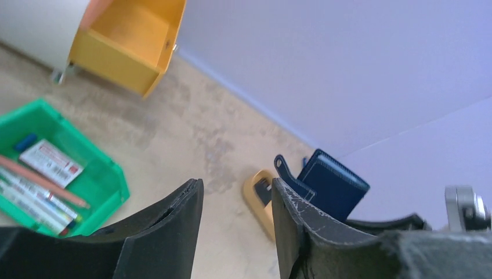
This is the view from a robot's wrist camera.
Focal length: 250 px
(1) How far are you from the card holder @ 326,182? Measure from the fingertips. Measure in mm. Use a full sentence.
Solution: From the end effector fingertips to the card holder @ 326,182 it is 189 mm.
